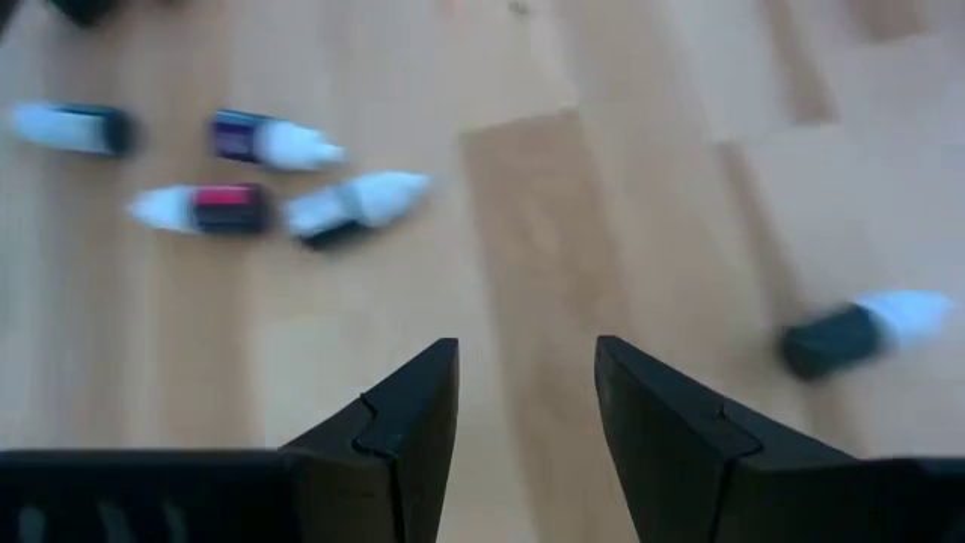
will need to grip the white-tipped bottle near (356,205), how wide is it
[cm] I'd put it at 1.7 cm.
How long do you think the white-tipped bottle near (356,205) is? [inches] I'd say 2.0 in.
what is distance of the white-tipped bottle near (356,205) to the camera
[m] Maybe 0.166 m.
